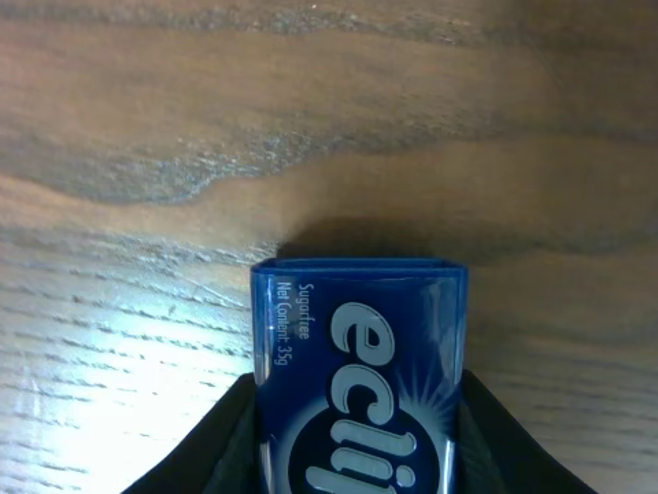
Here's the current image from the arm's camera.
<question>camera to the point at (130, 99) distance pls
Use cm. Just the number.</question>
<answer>9.7</answer>
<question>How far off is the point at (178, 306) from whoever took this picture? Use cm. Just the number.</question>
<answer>10.0</answer>
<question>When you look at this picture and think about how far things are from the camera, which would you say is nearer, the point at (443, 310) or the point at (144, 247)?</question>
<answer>point at (443, 310)</answer>
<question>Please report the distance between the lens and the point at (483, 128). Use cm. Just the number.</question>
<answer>9.3</answer>
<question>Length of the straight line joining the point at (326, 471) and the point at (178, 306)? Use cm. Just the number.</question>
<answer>4.8</answer>
